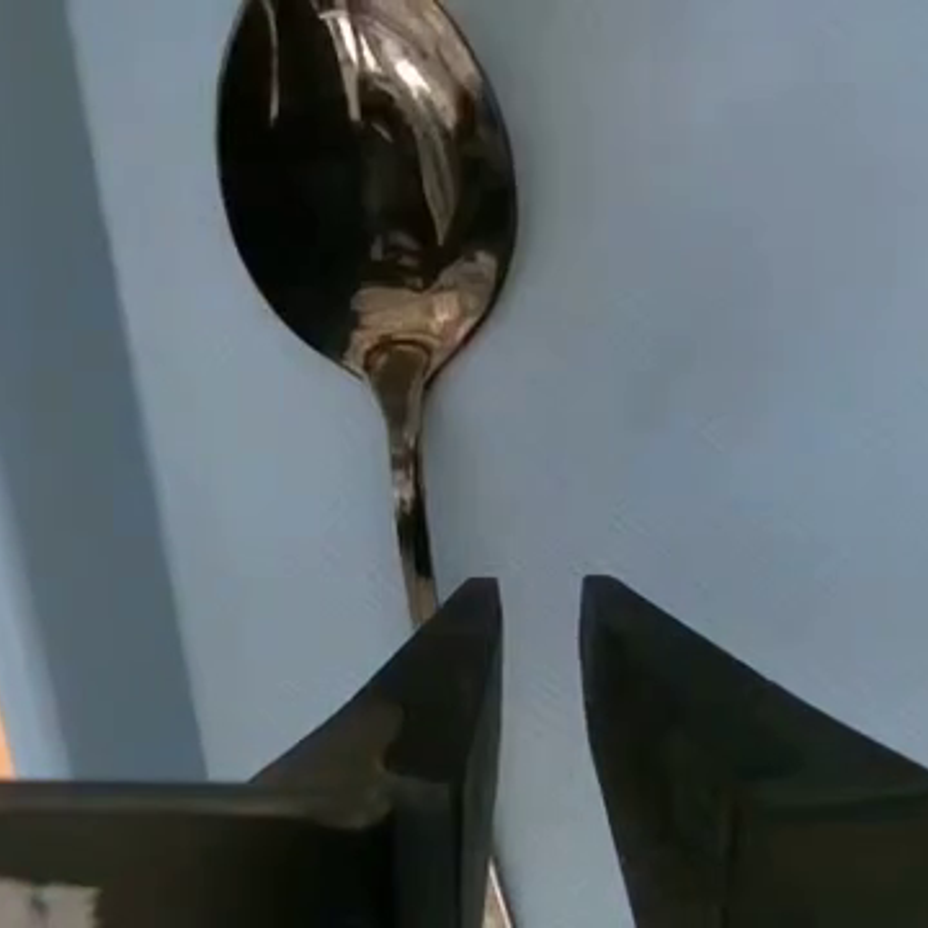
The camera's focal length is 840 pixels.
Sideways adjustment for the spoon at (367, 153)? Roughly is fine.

1in left or so.

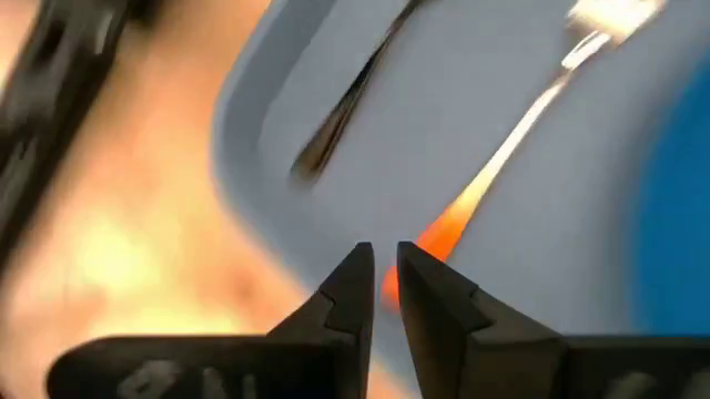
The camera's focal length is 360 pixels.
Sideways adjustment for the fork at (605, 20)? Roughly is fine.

4in right or so.

